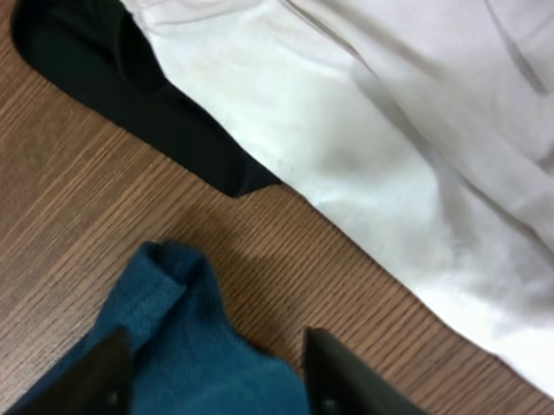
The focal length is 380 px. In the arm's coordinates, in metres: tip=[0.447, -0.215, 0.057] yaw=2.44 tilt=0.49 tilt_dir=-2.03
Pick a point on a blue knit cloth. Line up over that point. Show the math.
Blue knit cloth: pixel (204, 375)
Going straight down, the gripper lands at: (245, 295)
Offset right in the image: about -0.016 m
Offset up in the image: about -0.032 m
Image right, in the arm's axes = (cos(yaw), sin(yaw)) = (cos(2.44), sin(2.44)) = (-0.764, 0.645)
Image up, in the arm's axes = (-sin(yaw), cos(yaw)) = (-0.645, -0.764)
Move = offset right * image right + offset up * image up = -0.016 * (-0.764, 0.645) + (-0.032) * (-0.645, -0.764) = (0.033, 0.014) m
New position = tip + move = (0.447, -0.215) + (0.033, 0.014) = (0.480, -0.201) m
Distance to move = sqrt(0.033^2 + 0.014^2) = 0.036 m
Lined up before the move (within 0.02 m)? 0.036 >= 0.02, so no
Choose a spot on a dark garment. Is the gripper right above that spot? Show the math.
Dark garment: pixel (82, 44)
Going straight down, the gripper lands at: (245, 295)
Offset right in the image: about -0.071 m
Offset up in the image: about 0.107 m
Image right, in the arm's axes = (cos(yaw), sin(yaw)) = (cos(2.44), sin(2.44)) = (-0.764, 0.645)
Image up, in the arm's axes = (-sin(yaw), cos(yaw)) = (-0.645, -0.764)
Move = offset right * image right + offset up * image up = -0.071 * (-0.764, 0.645) + 0.107 * (-0.645, -0.764) = (-0.015, -0.128) m
New position = tip + move = (0.447, -0.215) + (-0.015, -0.128) = (0.432, -0.343) m
Distance to move = sqrt((-0.015)^2 + (-0.128)^2) = 0.129 m
Lined up (within 0.02 m)? 0.129 >= 0.02, so no
